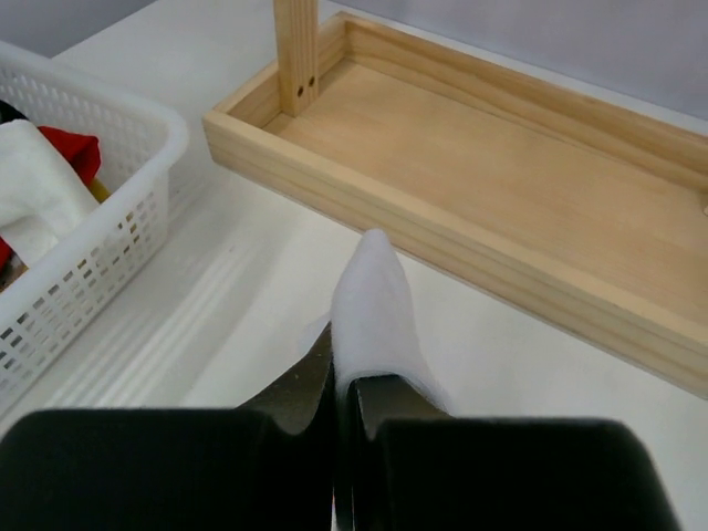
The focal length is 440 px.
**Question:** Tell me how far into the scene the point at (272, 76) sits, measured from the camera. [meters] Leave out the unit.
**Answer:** 0.418

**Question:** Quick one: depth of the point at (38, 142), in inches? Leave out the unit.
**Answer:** 10.2

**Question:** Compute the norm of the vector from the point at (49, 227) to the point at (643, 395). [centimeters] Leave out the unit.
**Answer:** 41.6

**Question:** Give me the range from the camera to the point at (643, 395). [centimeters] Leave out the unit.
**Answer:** 30.5

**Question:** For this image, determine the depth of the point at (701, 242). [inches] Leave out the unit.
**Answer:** 15.1

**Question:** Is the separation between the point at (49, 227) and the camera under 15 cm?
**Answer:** No

